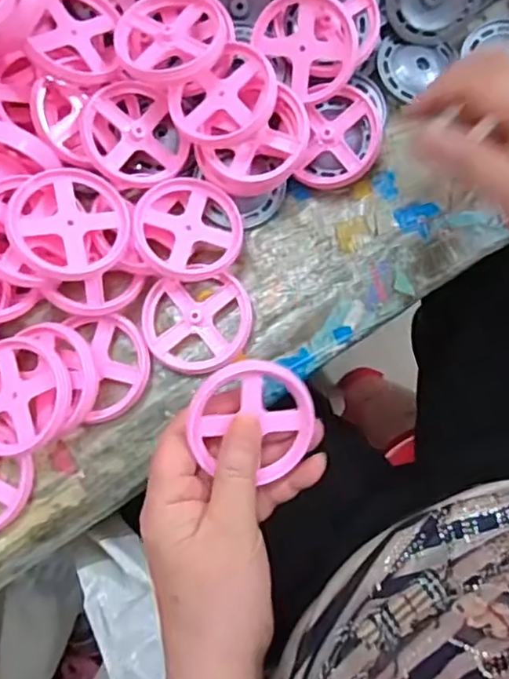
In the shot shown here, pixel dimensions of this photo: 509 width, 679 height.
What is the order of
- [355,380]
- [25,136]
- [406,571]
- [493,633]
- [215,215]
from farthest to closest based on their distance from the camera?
1. [355,380]
2. [215,215]
3. [25,136]
4. [406,571]
5. [493,633]

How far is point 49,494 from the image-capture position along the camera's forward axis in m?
0.373

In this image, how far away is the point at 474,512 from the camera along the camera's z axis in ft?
1.034

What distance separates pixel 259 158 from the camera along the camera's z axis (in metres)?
0.376

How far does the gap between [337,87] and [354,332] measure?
0.150 meters

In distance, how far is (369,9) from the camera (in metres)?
0.358

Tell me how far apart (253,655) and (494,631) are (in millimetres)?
115

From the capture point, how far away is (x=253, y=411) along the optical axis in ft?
1.035

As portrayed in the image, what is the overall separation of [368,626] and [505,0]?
392 millimetres

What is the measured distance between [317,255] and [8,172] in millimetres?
188

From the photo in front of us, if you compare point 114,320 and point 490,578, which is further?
point 114,320

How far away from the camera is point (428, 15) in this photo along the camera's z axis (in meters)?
0.367

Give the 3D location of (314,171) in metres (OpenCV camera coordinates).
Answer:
(0.038, -0.108, 0.381)

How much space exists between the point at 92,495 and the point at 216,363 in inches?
4.13

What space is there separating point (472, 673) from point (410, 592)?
0.069 meters

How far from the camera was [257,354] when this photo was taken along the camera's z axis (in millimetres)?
367

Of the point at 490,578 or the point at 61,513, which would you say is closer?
the point at 490,578

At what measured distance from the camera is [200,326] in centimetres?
36.7

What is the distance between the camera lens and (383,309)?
0.373 metres

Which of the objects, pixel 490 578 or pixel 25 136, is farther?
pixel 25 136

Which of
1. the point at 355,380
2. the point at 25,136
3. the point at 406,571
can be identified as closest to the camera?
the point at 406,571

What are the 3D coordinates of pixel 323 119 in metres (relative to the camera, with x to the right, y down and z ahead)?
(0.043, -0.138, 0.370)

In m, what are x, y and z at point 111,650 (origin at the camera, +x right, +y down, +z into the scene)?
(-0.082, 0.178, 0.380)
